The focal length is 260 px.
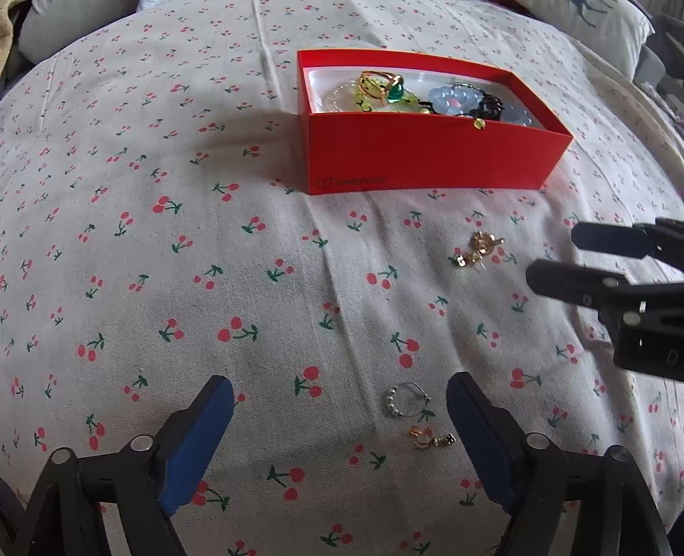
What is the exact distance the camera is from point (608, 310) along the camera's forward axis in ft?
0.306

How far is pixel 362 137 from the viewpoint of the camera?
0.150 m

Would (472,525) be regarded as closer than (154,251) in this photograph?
Yes

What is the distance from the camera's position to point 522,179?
0.192 m

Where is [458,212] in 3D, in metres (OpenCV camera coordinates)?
(0.073, -0.047, 0.185)

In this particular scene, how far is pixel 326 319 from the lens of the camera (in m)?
0.145

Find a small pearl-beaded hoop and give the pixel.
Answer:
(405, 399)

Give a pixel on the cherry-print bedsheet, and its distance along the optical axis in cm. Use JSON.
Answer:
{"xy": [170, 278], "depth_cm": 14.2}

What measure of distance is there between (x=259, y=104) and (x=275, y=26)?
7.12 inches

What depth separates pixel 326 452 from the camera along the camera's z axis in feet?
0.383

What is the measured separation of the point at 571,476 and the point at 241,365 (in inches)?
5.14

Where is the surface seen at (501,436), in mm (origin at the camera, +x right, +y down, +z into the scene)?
(45, 42, 74)

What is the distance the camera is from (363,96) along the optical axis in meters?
0.171

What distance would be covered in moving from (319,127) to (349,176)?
0.040 meters

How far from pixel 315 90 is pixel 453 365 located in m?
0.182

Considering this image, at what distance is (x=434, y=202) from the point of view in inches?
7.37

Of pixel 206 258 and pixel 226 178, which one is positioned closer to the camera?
pixel 206 258

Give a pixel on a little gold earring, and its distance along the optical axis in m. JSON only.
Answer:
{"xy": [431, 437], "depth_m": 0.122}

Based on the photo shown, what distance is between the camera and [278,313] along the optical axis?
0.144 m

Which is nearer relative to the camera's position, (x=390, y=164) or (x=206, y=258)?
(x=206, y=258)
